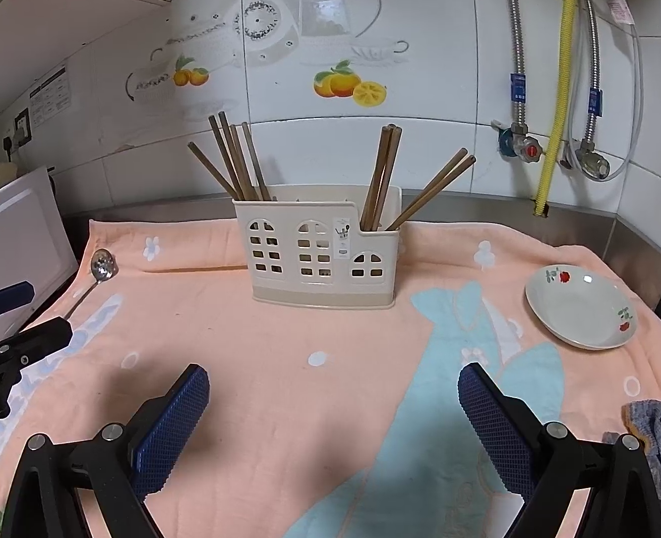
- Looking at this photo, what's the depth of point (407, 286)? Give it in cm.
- 42.8 cm
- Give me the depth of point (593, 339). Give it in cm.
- 28.2 cm
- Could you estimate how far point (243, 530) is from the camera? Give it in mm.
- 165 mm
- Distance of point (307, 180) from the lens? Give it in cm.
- 45.5 cm
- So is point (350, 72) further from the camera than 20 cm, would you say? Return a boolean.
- true
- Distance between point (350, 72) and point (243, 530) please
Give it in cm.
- 51.2 cm
